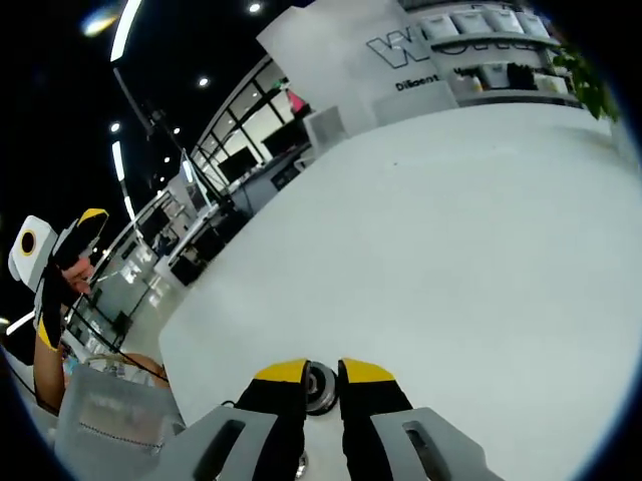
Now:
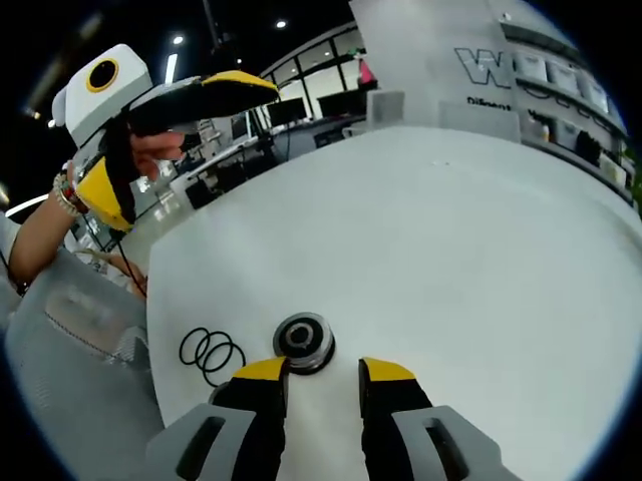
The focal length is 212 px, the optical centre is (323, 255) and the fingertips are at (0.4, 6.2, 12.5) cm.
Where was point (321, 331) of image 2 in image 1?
[323, 376]
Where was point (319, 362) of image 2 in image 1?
[329, 401]
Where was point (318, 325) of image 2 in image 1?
[319, 371]
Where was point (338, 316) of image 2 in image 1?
[343, 343]
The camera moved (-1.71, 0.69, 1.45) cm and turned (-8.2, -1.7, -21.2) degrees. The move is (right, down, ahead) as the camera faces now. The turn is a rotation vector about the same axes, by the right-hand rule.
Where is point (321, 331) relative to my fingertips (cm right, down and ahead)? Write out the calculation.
Match in image 1: (323, 376)
Lens distortion: too large to triangulate
Estimated depth: about 13.2 cm
Right of the camera: about -0.1 cm
Down from the camera: about 4.9 cm
From the fingertips = (right, down, depth) - fingertips = (-0.1, 4.9, 13.2) - (0.4, 6.2, 12.5) = (-0.5, -1.3, 0.7) cm
Between the fingers? maybe
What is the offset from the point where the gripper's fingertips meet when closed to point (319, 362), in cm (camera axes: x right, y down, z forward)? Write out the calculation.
Match in image 1: (329, 401)
Lens distortion: too large to triangulate
Estimated depth: about 12.5 cm
Right of the camera: about -0.3 cm
Down from the camera: about 6.9 cm
From the fingertips = (right, down, depth) - fingertips = (-0.3, 6.9, 12.5) - (0.4, 6.2, 12.5) = (-0.7, 0.7, 0.0) cm
Between the fingers? yes
